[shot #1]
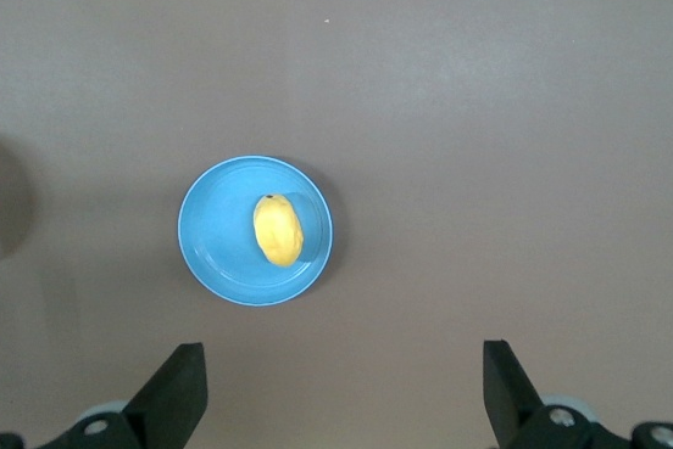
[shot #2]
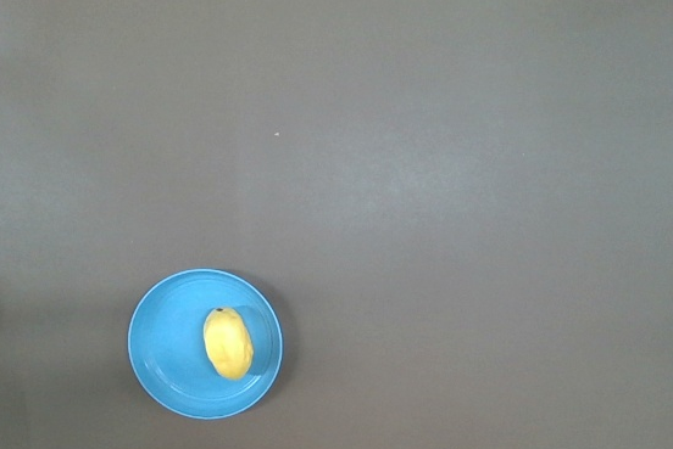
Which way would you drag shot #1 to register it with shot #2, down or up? Down
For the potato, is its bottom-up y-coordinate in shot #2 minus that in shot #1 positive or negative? Negative
